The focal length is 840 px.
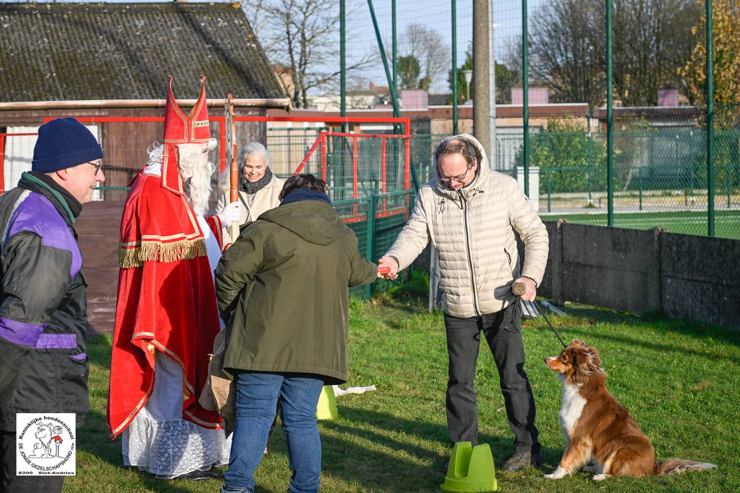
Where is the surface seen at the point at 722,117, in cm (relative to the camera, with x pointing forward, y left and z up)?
(1408, -588, 215)

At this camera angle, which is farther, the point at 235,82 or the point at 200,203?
the point at 235,82

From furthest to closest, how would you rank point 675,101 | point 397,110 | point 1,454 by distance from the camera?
point 675,101 > point 397,110 > point 1,454

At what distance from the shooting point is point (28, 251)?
298 cm

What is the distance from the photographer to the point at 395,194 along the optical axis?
12.9 m

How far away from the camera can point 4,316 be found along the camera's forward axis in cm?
292

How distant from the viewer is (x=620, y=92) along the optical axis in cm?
4078

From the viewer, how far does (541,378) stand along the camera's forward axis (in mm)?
7098

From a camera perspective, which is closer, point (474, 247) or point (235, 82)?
point (474, 247)

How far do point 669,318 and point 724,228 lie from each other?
10736mm

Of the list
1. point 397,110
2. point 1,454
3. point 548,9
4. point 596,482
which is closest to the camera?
point 1,454

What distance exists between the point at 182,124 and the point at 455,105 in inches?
397

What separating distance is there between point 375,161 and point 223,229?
27.9 feet

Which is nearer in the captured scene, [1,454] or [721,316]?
[1,454]

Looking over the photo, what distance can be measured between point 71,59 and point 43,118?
1747 millimetres

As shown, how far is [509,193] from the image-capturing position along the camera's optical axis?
4.90m

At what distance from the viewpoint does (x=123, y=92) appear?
17234 millimetres

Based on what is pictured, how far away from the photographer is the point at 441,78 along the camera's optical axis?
16.8 m

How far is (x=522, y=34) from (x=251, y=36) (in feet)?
25.3

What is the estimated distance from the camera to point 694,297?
351 inches

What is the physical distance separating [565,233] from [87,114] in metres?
10.6

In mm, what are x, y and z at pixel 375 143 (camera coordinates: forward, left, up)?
(14328, -94, 1751)

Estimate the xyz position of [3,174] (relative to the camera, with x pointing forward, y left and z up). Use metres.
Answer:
(14.77, 6.41, 1.26)
